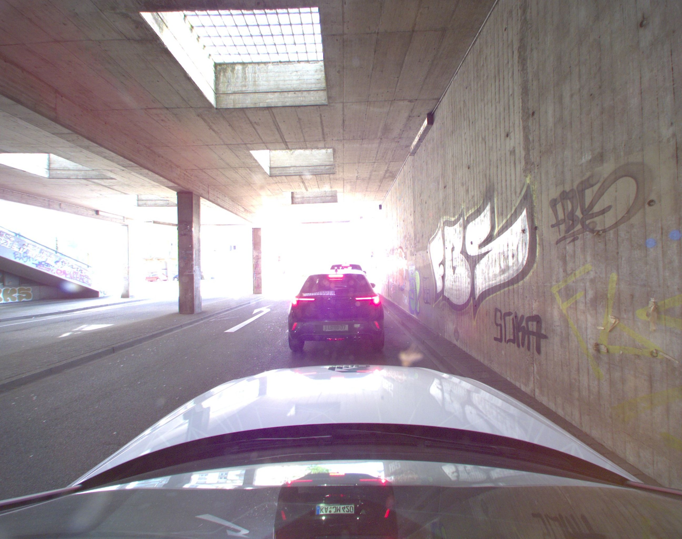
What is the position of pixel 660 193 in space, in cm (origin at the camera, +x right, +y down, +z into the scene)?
(205, -48, 166)

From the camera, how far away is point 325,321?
445 centimetres

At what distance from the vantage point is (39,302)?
13.1 m

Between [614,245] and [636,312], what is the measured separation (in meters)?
0.49

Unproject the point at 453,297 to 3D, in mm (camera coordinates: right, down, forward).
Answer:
(2035, 549, 4830)

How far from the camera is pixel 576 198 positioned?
2.25 m

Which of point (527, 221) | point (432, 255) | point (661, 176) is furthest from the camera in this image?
point (432, 255)

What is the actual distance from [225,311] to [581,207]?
9.93 m

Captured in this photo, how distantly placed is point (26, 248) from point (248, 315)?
12.5 metres

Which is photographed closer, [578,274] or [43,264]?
[578,274]

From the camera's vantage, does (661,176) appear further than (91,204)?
No

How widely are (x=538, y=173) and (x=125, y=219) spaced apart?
2010cm

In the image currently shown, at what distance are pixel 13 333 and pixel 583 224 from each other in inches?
471

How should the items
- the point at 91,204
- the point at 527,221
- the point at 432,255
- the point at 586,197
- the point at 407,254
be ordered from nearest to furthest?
the point at 586,197, the point at 527,221, the point at 432,255, the point at 407,254, the point at 91,204

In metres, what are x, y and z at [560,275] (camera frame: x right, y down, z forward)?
(2.04, 0.08, 2.43)

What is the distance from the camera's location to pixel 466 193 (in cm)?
423

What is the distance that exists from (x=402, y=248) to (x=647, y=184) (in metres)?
7.18

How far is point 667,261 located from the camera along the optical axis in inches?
64.2

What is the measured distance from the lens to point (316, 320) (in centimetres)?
425

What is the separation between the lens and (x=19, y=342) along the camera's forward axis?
576 cm

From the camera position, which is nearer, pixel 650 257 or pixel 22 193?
pixel 650 257

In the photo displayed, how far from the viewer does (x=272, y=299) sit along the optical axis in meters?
13.2

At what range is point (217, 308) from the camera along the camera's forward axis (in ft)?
32.1
